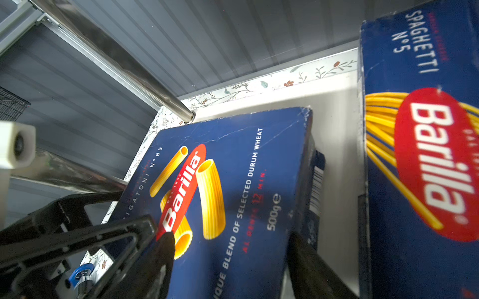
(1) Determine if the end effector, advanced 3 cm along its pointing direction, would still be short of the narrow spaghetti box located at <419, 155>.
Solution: nope
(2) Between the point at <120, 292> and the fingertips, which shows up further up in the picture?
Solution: The fingertips.
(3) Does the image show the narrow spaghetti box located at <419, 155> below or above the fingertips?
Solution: Above.
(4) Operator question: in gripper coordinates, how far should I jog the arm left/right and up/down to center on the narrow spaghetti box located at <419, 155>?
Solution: 10.7 cm to the right, 4.1 cm up.
